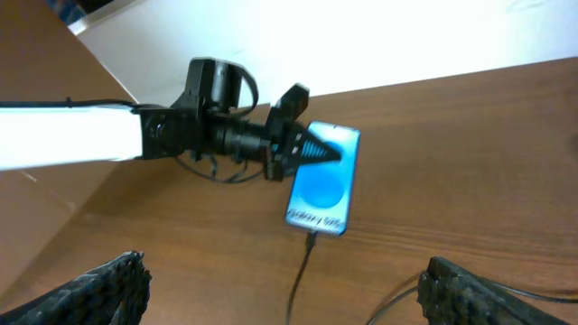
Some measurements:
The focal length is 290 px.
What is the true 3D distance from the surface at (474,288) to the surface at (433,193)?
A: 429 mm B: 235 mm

A

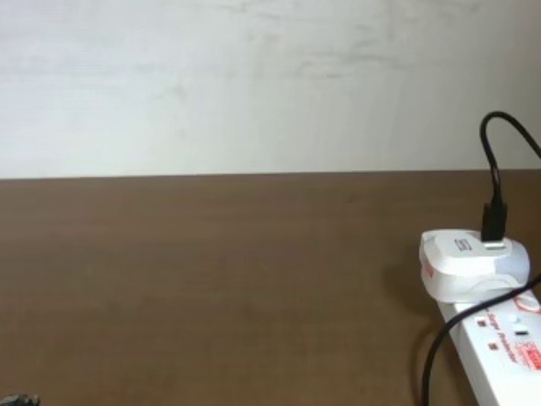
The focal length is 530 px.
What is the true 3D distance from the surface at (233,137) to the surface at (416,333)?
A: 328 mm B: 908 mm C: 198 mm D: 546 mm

A

